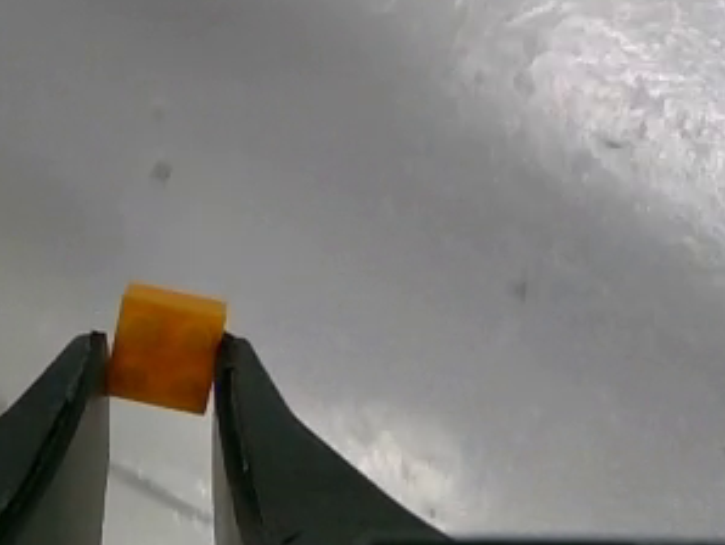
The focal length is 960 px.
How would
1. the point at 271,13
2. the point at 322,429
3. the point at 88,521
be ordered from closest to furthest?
the point at 88,521 < the point at 271,13 < the point at 322,429

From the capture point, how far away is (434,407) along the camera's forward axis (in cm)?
23.9

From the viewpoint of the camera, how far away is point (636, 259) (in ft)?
0.773

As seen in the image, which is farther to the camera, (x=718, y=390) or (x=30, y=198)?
(x=718, y=390)

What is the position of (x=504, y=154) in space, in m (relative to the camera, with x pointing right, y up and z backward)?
(0.032, 0.027, -0.228)

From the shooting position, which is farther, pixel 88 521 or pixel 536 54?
pixel 536 54

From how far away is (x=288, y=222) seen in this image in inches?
8.93

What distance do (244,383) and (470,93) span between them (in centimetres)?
12.4

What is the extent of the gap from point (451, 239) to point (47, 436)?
5.80 inches

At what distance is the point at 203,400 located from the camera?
14.2cm

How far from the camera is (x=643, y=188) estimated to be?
9.14 inches

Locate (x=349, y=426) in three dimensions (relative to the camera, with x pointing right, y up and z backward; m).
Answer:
(-0.004, -0.038, -0.237)

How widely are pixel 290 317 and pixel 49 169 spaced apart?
6.8 centimetres

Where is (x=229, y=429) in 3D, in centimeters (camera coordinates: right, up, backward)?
(-1.4, -1.7, -10.3)

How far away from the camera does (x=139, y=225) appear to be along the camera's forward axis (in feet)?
0.731

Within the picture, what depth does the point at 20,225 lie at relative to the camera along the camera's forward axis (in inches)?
8.62

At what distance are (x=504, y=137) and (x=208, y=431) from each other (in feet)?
0.327

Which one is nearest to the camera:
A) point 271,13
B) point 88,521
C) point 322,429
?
point 88,521

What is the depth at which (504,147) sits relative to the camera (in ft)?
0.745

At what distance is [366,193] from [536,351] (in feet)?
0.184

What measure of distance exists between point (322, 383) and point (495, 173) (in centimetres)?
6.4

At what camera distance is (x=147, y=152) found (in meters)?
0.220

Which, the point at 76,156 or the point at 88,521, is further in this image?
the point at 76,156
